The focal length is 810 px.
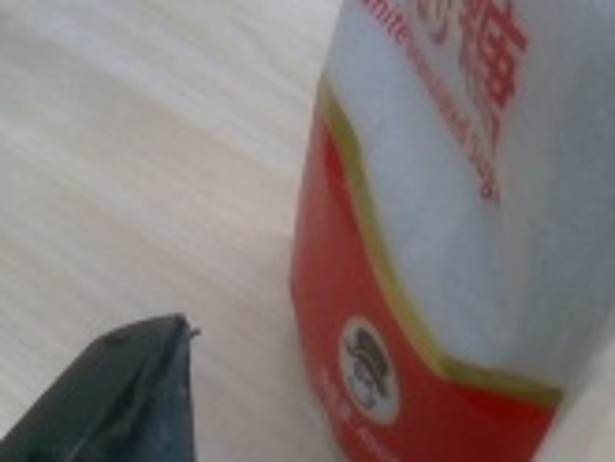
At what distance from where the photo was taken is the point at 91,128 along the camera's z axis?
278mm

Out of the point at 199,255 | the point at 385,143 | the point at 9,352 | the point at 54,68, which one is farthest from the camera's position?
the point at 54,68

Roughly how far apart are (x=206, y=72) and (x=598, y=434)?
0.639ft

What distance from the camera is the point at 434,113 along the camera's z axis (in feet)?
0.473

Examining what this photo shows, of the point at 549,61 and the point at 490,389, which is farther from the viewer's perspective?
the point at 490,389

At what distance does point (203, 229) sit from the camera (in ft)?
0.816

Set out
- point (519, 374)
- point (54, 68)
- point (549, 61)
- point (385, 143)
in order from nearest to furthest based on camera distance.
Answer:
1. point (549, 61)
2. point (519, 374)
3. point (385, 143)
4. point (54, 68)

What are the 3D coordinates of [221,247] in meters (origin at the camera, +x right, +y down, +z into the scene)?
(-0.025, 0.005, 0.243)

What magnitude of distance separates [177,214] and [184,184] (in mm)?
15

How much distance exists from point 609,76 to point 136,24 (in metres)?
0.266

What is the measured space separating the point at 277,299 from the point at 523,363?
0.112 meters

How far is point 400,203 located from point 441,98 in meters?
0.021

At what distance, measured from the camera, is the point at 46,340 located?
0.680 feet

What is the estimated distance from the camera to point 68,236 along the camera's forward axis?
237 mm

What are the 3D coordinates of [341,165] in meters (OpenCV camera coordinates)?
(0.007, -0.013, 0.170)

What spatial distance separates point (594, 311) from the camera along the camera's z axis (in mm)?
117

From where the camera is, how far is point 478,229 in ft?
0.432

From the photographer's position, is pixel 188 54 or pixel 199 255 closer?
pixel 199 255

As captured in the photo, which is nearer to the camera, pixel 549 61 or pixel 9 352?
pixel 549 61

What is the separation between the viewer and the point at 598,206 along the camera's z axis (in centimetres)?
10.9

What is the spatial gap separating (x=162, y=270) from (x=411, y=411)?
0.103 m

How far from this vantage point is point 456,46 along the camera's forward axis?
5.17 inches

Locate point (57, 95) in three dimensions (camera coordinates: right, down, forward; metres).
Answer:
(-0.085, -0.046, 0.290)
